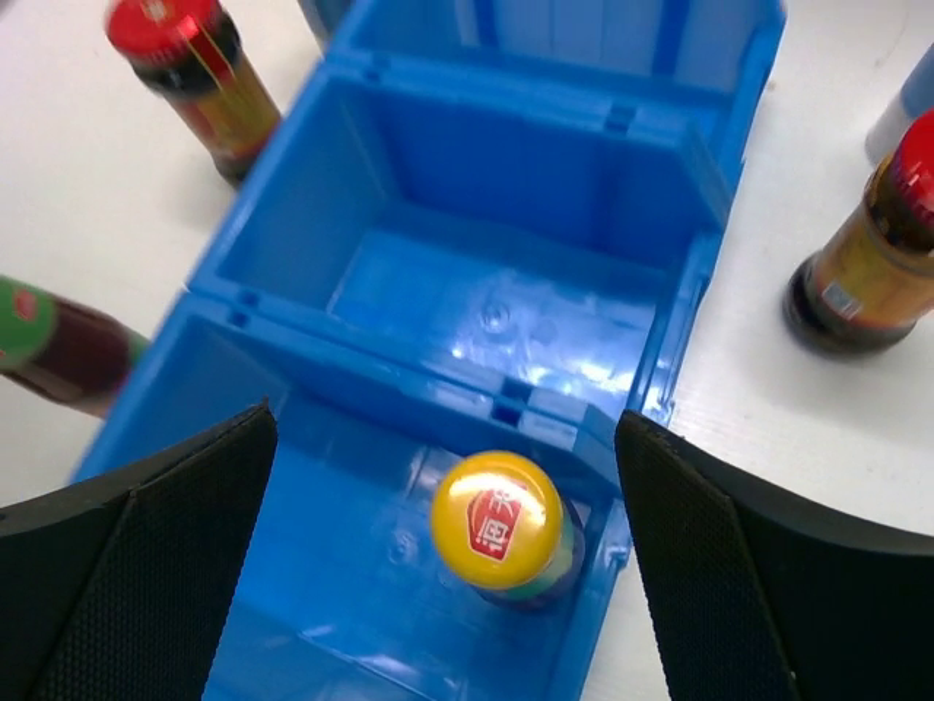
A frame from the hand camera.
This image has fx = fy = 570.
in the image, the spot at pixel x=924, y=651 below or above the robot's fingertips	below
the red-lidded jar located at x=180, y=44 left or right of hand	left
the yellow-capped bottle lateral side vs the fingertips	right
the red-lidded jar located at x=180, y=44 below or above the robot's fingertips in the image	above
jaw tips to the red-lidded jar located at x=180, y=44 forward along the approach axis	248 millimetres
